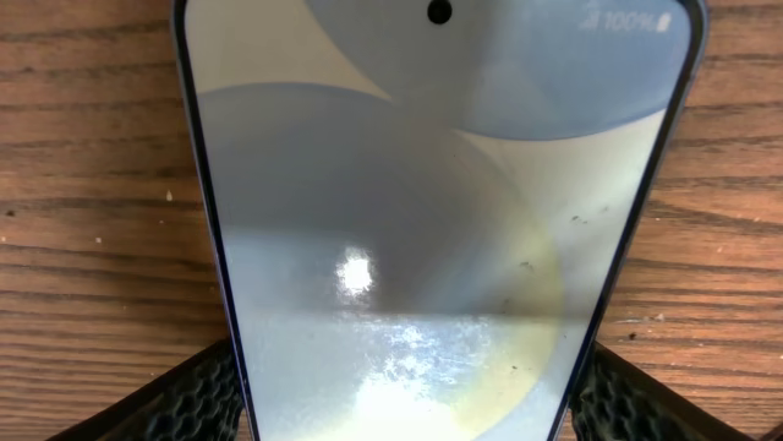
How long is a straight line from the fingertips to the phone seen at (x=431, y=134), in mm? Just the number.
58
